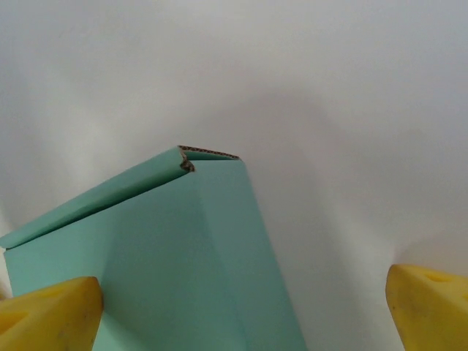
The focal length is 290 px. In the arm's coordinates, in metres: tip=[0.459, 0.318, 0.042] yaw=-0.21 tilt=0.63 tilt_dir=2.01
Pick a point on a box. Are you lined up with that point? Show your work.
Box: pixel (169, 256)
Where the gripper would land, going straight down: (238, 283)
Offset right in the image ≈ -0.013 m
Offset up in the image ≈ 0.013 m
Image right, in the arm's axes = (cos(yaw), sin(yaw)) = (cos(-0.21), sin(-0.21)) = (0.978, -0.208)
Image up, in the arm's axes = (-sin(yaw), cos(yaw)) = (0.208, 0.978)
Move = offset right · image right + offset up · image up = -0.013 · (0.978, -0.208) + 0.013 · (0.208, 0.978) = (-0.010, 0.015) m
Goal = tip + move = (0.459, 0.318) + (-0.010, 0.015) = (0.449, 0.333) m
Distance to move = √((-0.010)² + 0.015²) = 0.018 m
Lined up (within 0.02 m)? 0.018 < 0.02, so yes
